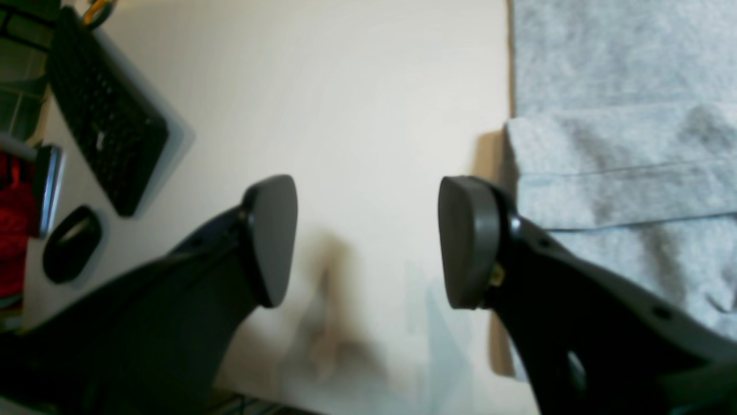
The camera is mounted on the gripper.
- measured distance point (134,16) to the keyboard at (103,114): 18.1 centimetres
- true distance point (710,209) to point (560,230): 6.3 centimetres
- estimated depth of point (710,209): 14.5 centimetres
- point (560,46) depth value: 19.7 centimetres
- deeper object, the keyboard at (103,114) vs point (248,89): The keyboard at (103,114)
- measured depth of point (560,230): 17.7 centimetres
